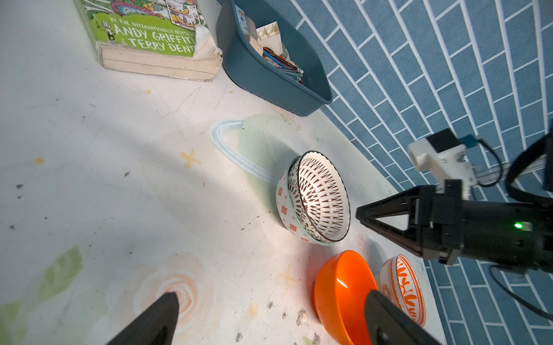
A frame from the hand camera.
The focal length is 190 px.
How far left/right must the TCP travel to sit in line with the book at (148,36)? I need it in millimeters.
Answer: Estimate: 127 mm to the left.
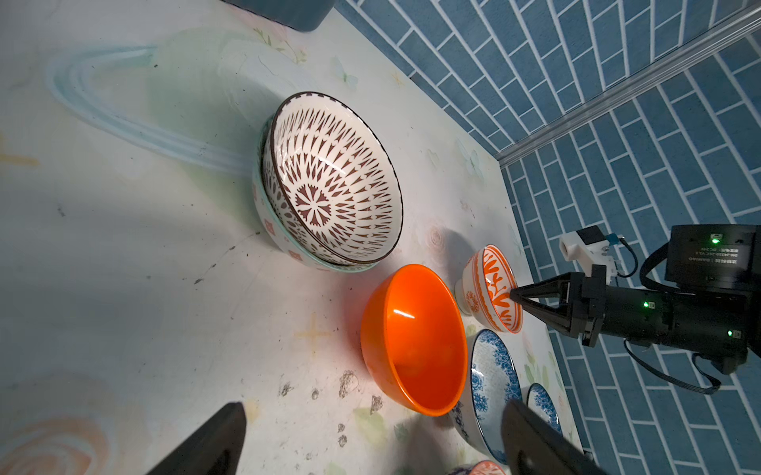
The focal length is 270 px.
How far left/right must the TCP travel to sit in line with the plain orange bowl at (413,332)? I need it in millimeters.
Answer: Estimate: 40 mm to the right.
